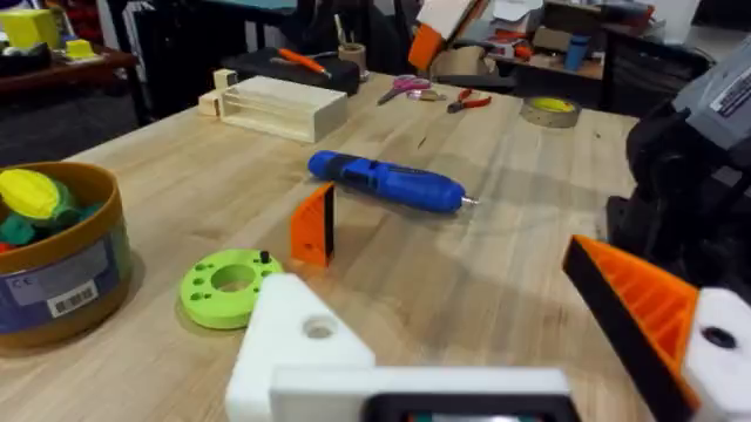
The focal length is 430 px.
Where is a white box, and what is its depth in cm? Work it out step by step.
Pixel: (282, 106)
Endpoints: (219, 96), (346, 121)
Apparent span = √((346 - 219)² + (121 - 96)²) = 129 px
Actual span ≈ 21.5 cm
Distance from the camera = focal length × actual span / apparent span = 430 × 21.5 / 129 = 71.7 cm
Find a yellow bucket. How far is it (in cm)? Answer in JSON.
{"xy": [53, 264], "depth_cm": 29.4}
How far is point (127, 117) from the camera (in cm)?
290.7
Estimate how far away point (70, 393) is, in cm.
30.1
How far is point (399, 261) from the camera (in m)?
0.441
